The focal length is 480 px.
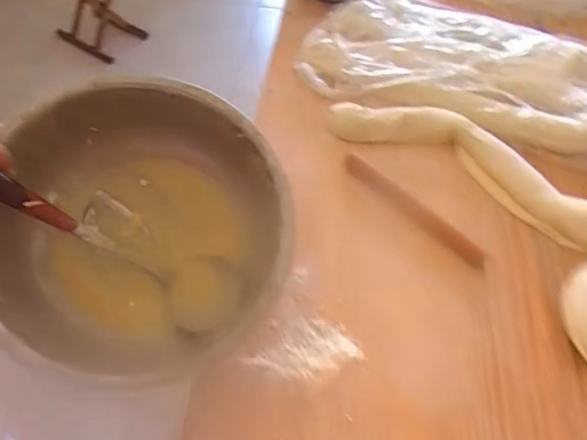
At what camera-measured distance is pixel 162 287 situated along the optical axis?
1.894ft

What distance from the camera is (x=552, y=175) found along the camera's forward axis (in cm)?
87.6

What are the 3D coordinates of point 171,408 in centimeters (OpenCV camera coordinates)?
(-29.0, 44.8, 113.9)

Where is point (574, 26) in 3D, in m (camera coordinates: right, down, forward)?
(0.683, -0.472, 1.164)

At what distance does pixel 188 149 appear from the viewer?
23.70 inches

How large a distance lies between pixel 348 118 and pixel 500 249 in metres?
0.342

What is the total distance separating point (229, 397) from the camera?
585 mm

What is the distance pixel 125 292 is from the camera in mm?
573

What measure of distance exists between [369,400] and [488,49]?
72.9 centimetres

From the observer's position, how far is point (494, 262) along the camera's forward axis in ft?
2.304

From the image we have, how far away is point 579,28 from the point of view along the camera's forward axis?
3.798 ft

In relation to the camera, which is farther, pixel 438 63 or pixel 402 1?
pixel 402 1

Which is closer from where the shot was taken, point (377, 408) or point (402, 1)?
point (377, 408)

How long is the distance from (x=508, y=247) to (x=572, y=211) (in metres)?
0.129

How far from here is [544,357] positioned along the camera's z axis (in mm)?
632

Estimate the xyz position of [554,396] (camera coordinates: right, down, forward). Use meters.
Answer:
(0.332, 0.225, 0.609)

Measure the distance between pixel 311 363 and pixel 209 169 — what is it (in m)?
0.277

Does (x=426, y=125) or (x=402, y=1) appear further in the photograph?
(x=402, y=1)

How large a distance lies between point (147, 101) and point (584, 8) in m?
1.086

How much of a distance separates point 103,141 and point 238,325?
30.3cm

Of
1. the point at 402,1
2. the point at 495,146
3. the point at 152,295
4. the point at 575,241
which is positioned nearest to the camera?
the point at 152,295

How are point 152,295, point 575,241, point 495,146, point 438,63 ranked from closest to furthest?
point 152,295
point 575,241
point 495,146
point 438,63

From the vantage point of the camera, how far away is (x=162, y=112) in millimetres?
586
